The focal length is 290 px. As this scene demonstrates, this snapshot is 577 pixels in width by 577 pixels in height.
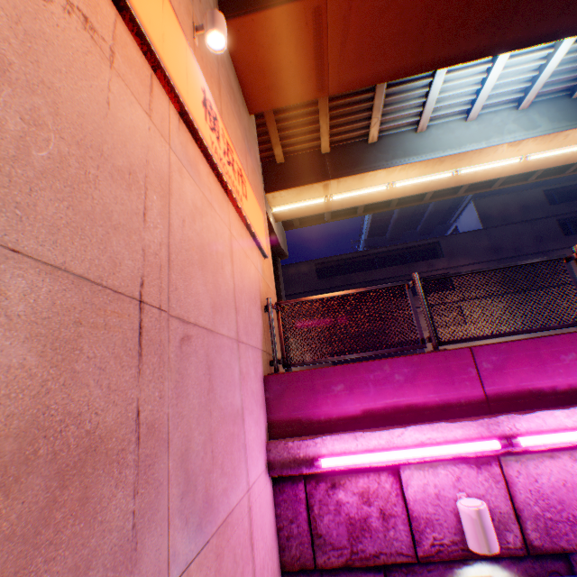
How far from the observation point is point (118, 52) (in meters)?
1.94

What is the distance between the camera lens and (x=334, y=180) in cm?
1068

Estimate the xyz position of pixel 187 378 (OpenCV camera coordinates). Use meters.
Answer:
(-0.74, 0.66, 2.11)

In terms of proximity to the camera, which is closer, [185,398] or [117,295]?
[117,295]

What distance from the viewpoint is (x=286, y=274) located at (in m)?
27.0

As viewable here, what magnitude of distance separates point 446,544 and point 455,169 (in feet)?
38.0

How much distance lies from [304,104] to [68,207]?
32.6ft

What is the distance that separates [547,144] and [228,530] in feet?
47.5

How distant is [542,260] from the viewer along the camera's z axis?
187 inches

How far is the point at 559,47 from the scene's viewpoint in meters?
8.31

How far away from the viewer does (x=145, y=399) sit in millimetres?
1608

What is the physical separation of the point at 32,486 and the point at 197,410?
1245 millimetres

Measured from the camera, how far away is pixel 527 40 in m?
6.79

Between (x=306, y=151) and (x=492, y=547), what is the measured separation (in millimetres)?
11484

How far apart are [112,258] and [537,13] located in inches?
388

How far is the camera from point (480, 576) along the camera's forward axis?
3.26 meters

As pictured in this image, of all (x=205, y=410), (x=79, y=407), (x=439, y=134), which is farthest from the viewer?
(x=439, y=134)

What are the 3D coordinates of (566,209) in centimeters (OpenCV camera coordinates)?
(2394, -679, 2483)

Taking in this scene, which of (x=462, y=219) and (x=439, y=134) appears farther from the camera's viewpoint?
(x=462, y=219)

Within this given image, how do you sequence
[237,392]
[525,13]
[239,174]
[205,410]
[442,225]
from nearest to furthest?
[205,410], [237,392], [239,174], [525,13], [442,225]

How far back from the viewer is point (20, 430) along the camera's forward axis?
96cm

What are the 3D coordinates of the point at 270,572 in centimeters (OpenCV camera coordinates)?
(-20, 310, 314)

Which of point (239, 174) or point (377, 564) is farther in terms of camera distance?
point (239, 174)
